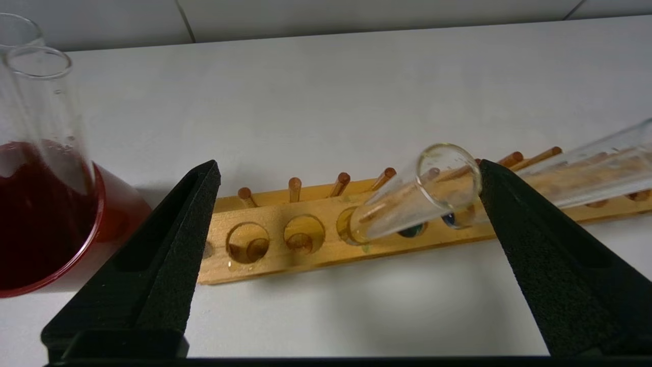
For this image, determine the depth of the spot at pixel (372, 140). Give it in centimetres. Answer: Its depth is about 29.4 cm.
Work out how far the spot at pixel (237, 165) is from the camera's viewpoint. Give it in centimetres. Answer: Somewhere near 27.7 cm.
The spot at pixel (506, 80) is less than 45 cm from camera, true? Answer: Yes
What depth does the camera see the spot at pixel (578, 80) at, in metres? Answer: 0.333 m from the camera.
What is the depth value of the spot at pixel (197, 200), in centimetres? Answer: Maybe 9.9 cm.
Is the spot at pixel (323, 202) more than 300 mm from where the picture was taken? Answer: No
